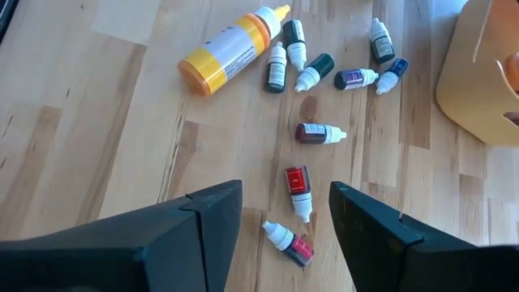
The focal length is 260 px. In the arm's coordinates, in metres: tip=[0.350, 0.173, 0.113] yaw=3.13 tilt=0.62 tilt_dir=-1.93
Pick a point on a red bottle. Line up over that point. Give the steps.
Red bottle: pixel (299, 182)
Spot straight below the gripper: (241, 199)
Gap right in the image ≈ 0.047 m
Gap up in the image ≈ 0.014 m
Image right, in the arm's axes = (cos(yaw), sin(yaw)) = (cos(3.13), sin(3.13)) = (-1.000, 0.012)
Image up, in the arm's axes = (-sin(yaw), cos(yaw)) = (-0.012, -1.000)
Move = gap right × image right + gap up × image up = 0.047 × (-1.000, 0.012) + 0.014 × (-0.012, -1.000) = (-0.047, -0.013) m
Goal = tip + move = (0.350, 0.173) + (-0.047, -0.013) = (0.303, 0.160) m
Length of the move = √((-0.047)² + (-0.013)²) = 0.049 m
Lined up to begin with (within 0.02 m)? 0.049 ≥ 0.02, so no
